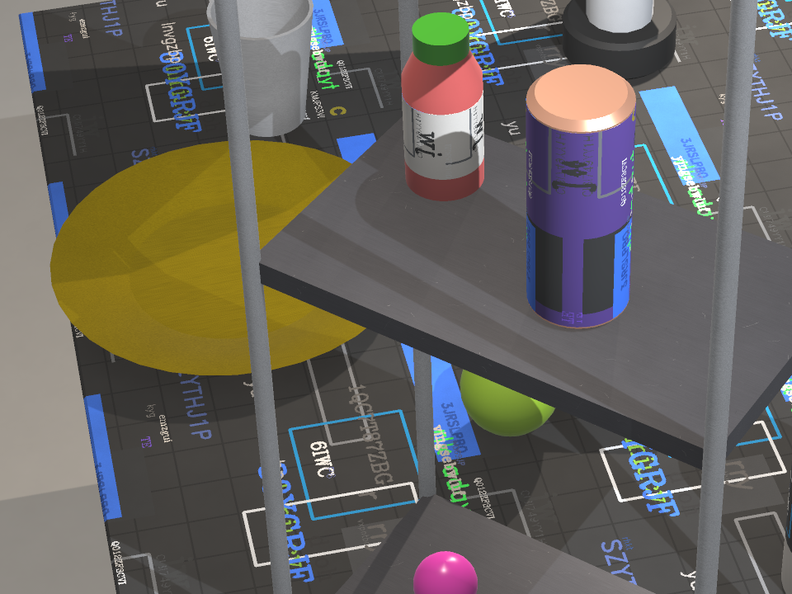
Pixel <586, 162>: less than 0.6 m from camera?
nope
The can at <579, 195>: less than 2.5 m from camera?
yep
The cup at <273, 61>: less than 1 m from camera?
nope
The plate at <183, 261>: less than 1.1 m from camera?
nope
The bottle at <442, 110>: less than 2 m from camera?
yep
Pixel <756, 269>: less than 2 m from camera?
yep
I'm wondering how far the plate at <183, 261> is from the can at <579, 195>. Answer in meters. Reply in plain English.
Around 0.66 m, point to point.
